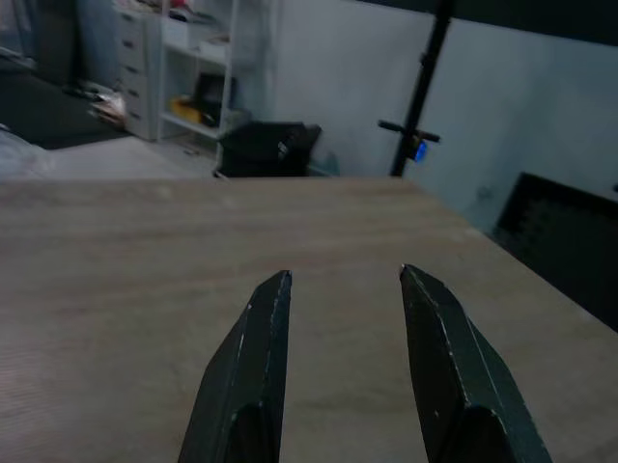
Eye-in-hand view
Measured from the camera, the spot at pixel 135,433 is 0.242 metres away.
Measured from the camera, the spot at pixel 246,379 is 0.067 metres away.
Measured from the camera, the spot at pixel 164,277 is 0.369 metres away.
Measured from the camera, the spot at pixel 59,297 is 0.323 metres away.
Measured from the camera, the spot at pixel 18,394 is 0.250 metres away.
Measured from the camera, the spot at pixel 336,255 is 0.460 metres away.
